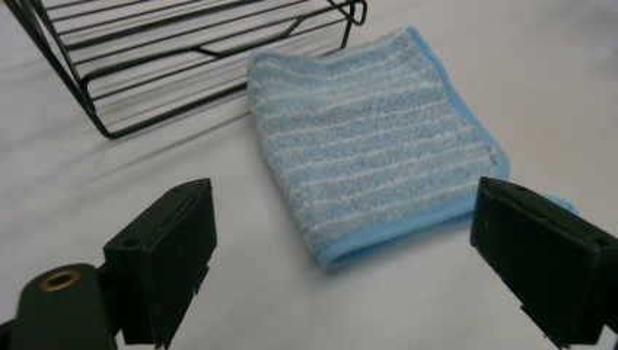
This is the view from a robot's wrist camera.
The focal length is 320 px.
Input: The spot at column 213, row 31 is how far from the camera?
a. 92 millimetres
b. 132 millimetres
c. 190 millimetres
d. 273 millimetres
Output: d
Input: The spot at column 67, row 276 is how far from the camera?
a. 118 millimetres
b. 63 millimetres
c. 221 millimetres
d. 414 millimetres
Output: b
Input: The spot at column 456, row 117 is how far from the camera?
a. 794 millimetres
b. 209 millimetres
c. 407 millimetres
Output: b
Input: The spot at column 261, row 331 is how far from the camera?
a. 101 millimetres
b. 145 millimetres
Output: b
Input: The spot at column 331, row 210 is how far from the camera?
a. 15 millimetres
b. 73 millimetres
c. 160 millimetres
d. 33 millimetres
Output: c
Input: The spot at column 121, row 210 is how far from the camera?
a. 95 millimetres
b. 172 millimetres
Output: b
